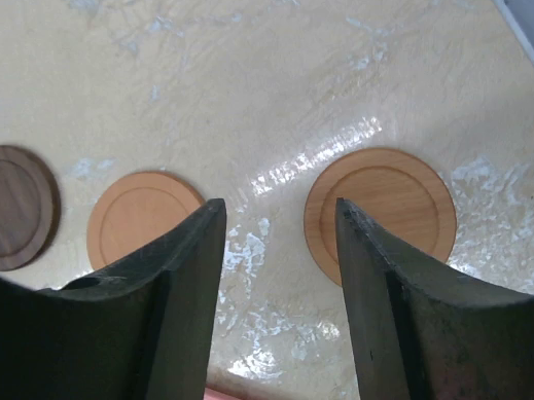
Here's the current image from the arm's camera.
**Question:** Which is nearer the fingertip pads, the dark brown coaster seen at [2, 210] or the orange coaster seen at [144, 205]? Use a full sentence.
**Answer:** Of the dark brown coaster seen at [2, 210] and the orange coaster seen at [144, 205], the one closer to the gripper's fingertips is the orange coaster.

